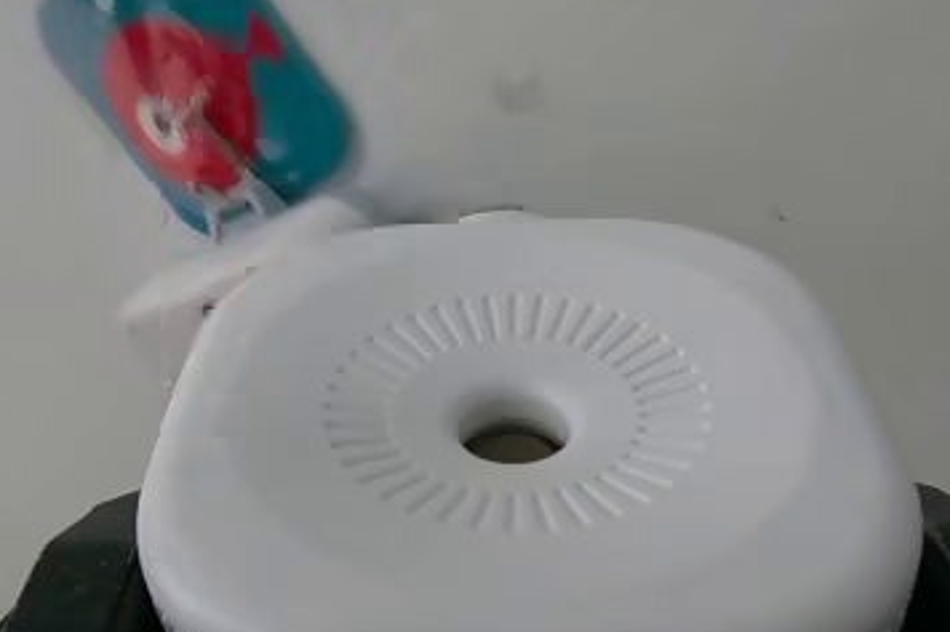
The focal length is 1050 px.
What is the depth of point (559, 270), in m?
0.096
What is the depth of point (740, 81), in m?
0.247
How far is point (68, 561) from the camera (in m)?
0.076
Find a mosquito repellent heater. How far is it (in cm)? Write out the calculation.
Pixel: (532, 516)
Edge pixels: (156, 605), (903, 605)
Apparent size = 903 - 156 = 747 px
Actual size ≈ 4.9 cm
Distance = focal length · actual size / apparent size = 1050 · 4.9 / 747 = 6.9 cm
